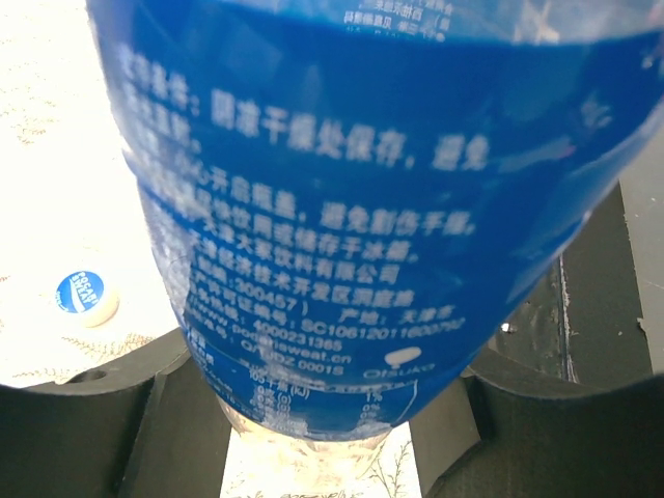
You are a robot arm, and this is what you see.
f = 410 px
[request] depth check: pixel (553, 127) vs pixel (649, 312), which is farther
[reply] pixel (649, 312)
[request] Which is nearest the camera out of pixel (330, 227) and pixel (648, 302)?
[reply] pixel (330, 227)
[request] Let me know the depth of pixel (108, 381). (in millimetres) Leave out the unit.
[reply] 71
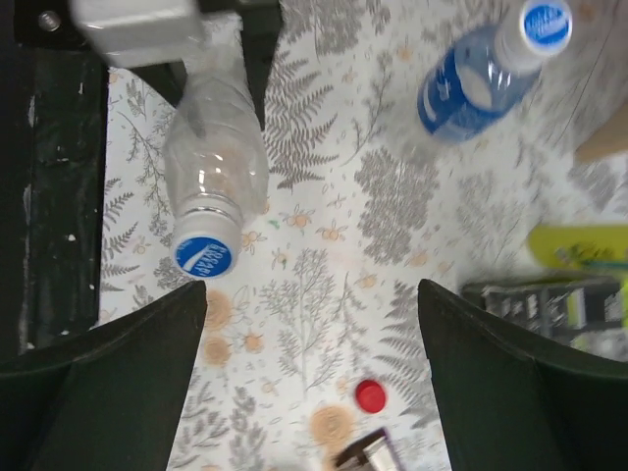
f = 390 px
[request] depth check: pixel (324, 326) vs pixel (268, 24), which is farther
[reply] pixel (324, 326)
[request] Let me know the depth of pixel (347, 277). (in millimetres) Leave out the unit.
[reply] 398
